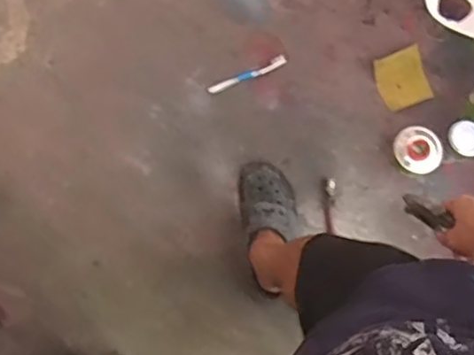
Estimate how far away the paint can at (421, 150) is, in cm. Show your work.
Endpoints: (392, 150), (443, 150)
Physical size ≈ 11.0 cm
Size in pixels = 443 - 392 = 51 px
Focal length ≈ 610 px
Distance = focal length * physical size / size in pixels = 610 * 11.0 / 51 = 131.6 cm
